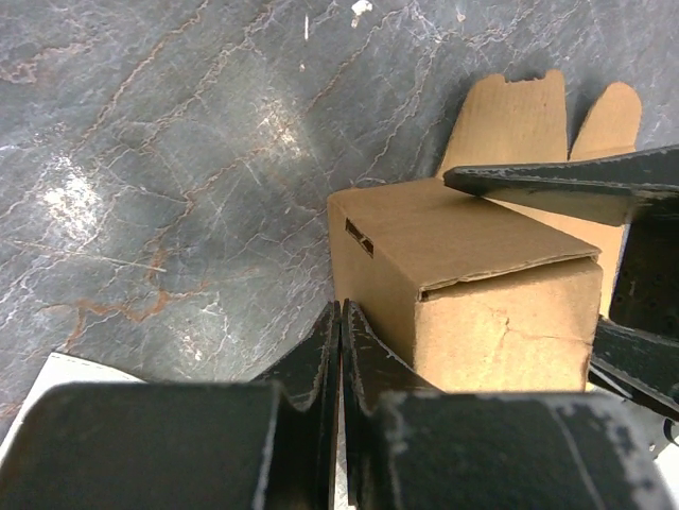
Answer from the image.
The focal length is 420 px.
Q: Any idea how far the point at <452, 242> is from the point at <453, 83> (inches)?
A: Looks like 3.9 in.
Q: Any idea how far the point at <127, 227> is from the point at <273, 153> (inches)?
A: Looks like 2.3 in.
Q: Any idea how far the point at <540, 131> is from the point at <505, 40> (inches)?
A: Looks like 1.8 in.
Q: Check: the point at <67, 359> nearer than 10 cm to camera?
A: nope
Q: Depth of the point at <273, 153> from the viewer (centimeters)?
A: Its depth is about 15.8 cm.
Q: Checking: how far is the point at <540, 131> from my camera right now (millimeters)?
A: The depth is 200 mm.
